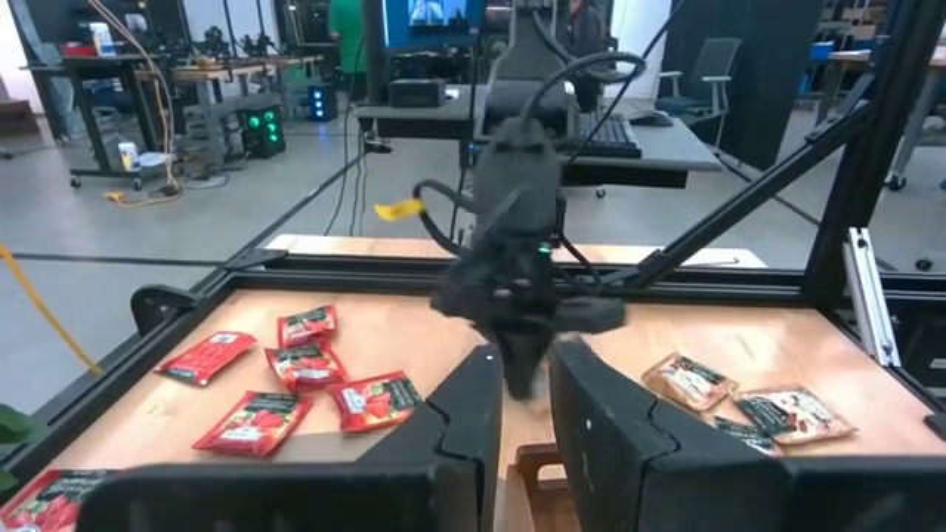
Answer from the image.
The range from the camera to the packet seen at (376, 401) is 41.5 cm.
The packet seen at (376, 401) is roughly 6.8 cm across.
